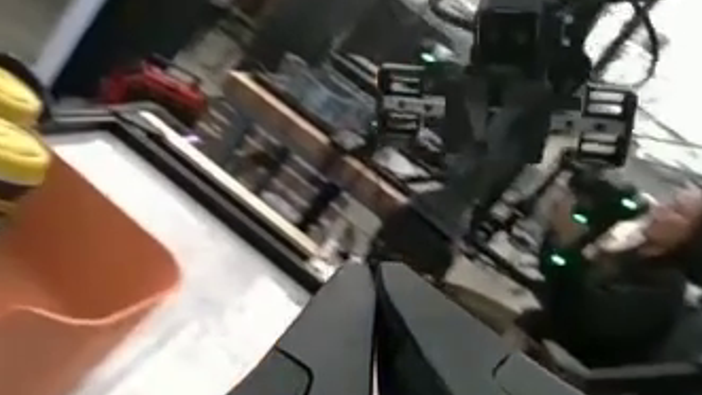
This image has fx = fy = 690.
What's the depth of the surface at (524, 105) in this frame?
1) 16.1 centimetres 2) 81.8 centimetres 3) 27.7 centimetres 4) 47.6 centimetres
4
Quick check: how far is the surface at (380, 351) from the surface at (77, 192)?
1) 22.0 centimetres 2) 39.4 centimetres 3) 12.2 centimetres
2
What's the camera's distance to the surface at (410, 340)?
1) 12.3 centimetres 2) 7.9 centimetres 3) 29.3 centimetres 4) 18.9 centimetres
2
Measure how far the surface at (136, 94) and the surface at (524, 105) are from each other.
1) 455.7 centimetres 2) 681.8 centimetres 3) 1019.9 centimetres 4) 304.6 centimetres
4
Say the depth of the surface at (136, 94).
1) 1431.0 centimetres 2) 683.1 centimetres 3) 326.1 centimetres
3
